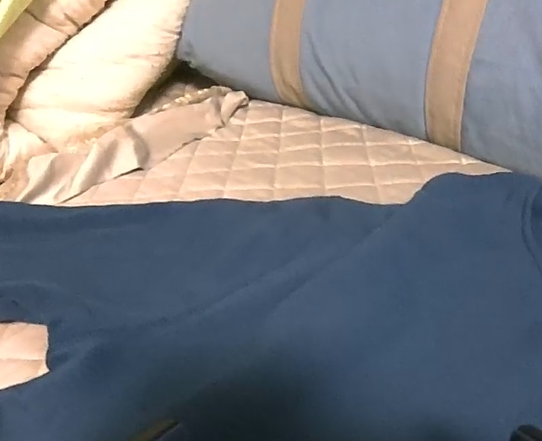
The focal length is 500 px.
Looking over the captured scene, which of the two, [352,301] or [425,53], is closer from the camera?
[352,301]

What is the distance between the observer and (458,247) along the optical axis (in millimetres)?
283

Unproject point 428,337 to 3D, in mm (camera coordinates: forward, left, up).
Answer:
(233, -76, -56)

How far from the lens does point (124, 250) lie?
1.238ft

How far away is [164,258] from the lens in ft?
1.16

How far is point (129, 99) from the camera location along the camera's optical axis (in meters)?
0.62

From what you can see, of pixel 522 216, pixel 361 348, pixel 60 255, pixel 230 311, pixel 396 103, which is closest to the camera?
pixel 361 348

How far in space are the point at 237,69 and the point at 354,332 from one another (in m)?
0.47

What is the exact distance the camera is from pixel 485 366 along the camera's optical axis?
0.22 metres

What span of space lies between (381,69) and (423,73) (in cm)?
4.6

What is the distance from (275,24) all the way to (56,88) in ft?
0.90

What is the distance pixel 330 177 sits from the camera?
46.2 centimetres

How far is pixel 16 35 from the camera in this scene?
521 millimetres

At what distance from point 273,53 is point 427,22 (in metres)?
0.20

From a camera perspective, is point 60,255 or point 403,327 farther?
point 60,255

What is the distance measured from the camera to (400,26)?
0.46m

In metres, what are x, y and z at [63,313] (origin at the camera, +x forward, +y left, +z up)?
(0.312, 0.138, -0.056)
